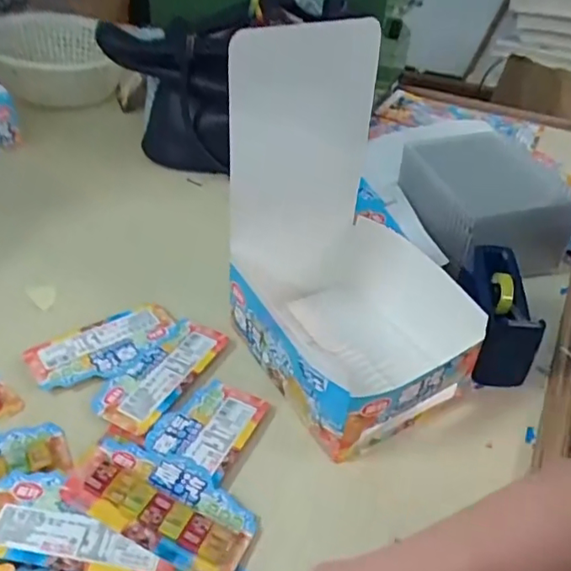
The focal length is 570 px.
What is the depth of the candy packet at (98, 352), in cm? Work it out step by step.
Opposite edges: (33, 376), (175, 320)
Actual span ≈ 15.8 cm
Span in pixels = √((175 − 33)² + (376 − 320)²) = 153 px
Distance = focal length × actual span / span in pixels = 570 × 15.8 / 153 = 58.9 cm
